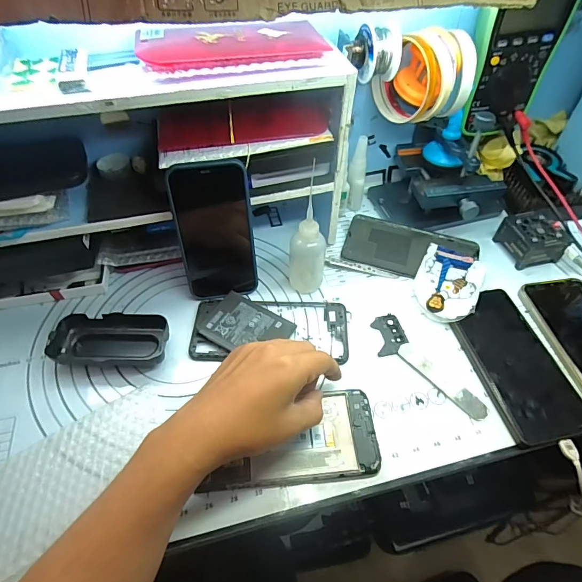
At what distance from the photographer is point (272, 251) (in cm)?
49.3

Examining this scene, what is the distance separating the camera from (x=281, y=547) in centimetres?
59.9

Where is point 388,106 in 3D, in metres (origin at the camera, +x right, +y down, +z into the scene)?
(0.110, -0.208, 0.447)

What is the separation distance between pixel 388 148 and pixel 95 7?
380mm

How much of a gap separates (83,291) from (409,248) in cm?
38.1

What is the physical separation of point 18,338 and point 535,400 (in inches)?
19.94

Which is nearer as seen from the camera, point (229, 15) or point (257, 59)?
point (229, 15)

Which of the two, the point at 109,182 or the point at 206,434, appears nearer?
the point at 206,434

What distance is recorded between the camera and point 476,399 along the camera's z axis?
1.217ft

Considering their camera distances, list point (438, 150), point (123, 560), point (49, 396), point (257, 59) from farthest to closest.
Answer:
point (438, 150), point (49, 396), point (257, 59), point (123, 560)

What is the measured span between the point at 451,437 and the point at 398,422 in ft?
0.152

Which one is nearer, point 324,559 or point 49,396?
point 49,396

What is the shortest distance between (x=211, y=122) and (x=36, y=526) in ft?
1.217

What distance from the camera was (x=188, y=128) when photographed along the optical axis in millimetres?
387

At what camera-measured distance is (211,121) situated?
390 mm

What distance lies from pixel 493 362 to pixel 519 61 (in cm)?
32.5

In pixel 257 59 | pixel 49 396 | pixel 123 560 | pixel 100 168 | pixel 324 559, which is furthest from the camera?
pixel 324 559

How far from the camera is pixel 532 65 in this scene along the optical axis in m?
0.435

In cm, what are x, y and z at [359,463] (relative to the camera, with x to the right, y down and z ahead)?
(5.7, 14.2, 32.8)

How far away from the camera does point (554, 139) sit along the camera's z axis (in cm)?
55.2

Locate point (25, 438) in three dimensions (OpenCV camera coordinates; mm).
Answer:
(-227, 126, 340)

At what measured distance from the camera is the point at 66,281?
457 mm

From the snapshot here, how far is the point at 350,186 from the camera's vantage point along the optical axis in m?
0.504
